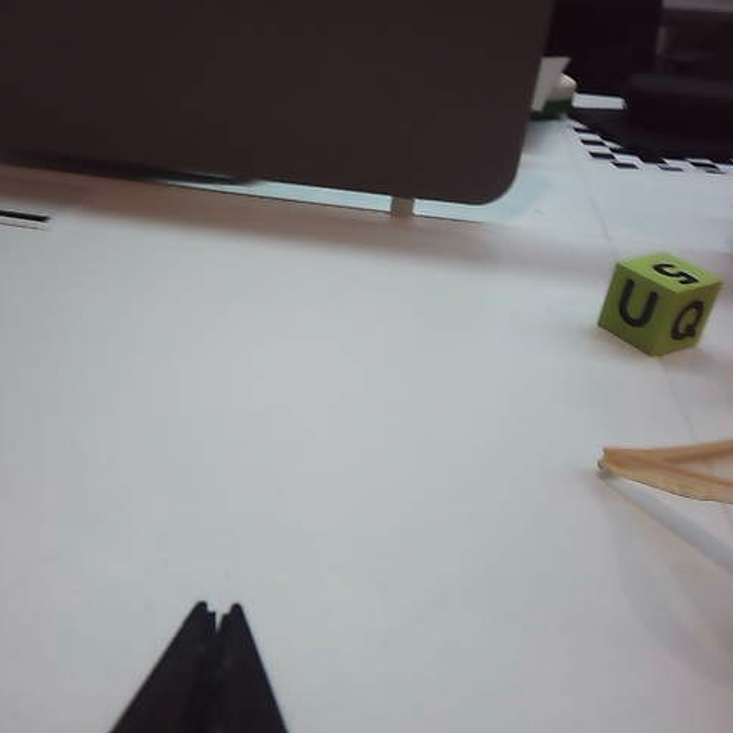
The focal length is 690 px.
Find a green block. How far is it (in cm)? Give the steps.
Location: (660, 301)
Opposite edges: (638, 347), (676, 259)
Size in the image = sqrt((676 - 638)^2 + (347 - 259)^2) = 96 px
Physical size ≈ 7.0 cm
Depth = focal length * physical size / size in the image = 690 * 7.0 / 96 = 50.3 cm
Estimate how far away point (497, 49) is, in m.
0.60
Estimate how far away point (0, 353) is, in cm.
45.7
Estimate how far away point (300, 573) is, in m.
0.32
